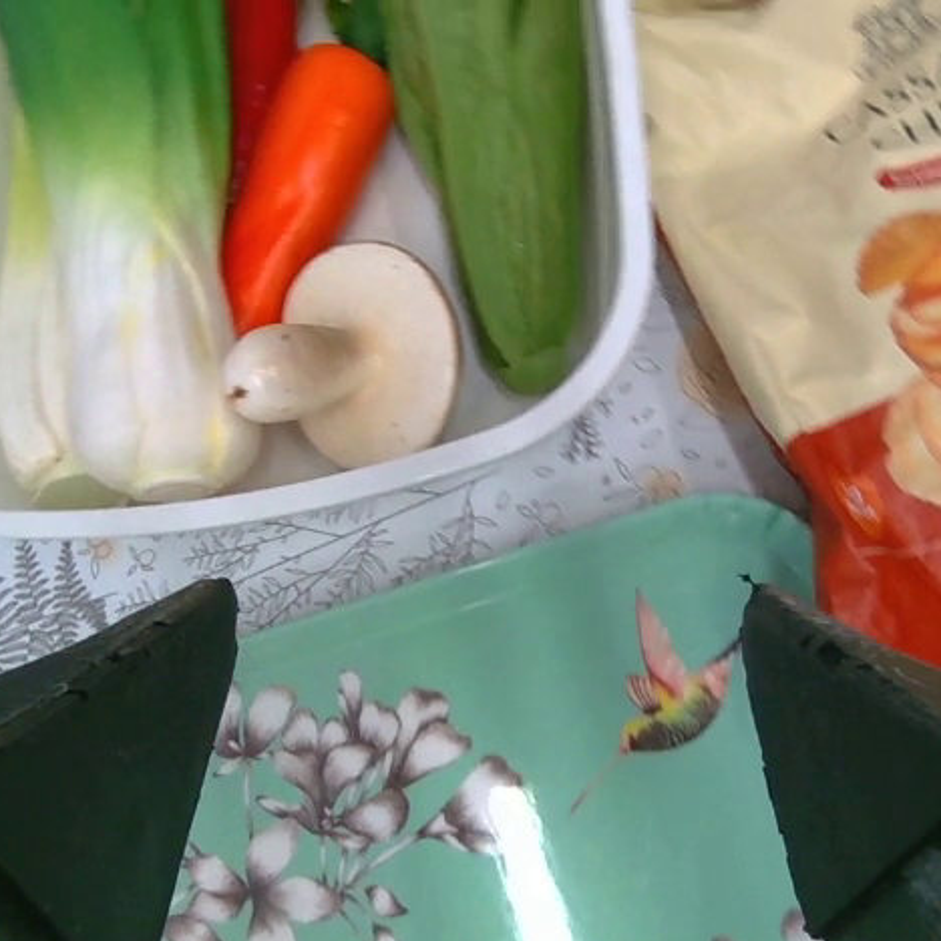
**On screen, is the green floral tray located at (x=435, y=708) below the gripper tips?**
Yes.

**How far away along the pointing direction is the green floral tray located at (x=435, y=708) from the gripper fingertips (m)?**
Around 0.054 m to go.

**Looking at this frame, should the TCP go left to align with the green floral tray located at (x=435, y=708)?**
yes

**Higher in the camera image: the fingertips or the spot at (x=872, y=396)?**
In the camera image, the spot at (x=872, y=396) appears higher than the fingertips.

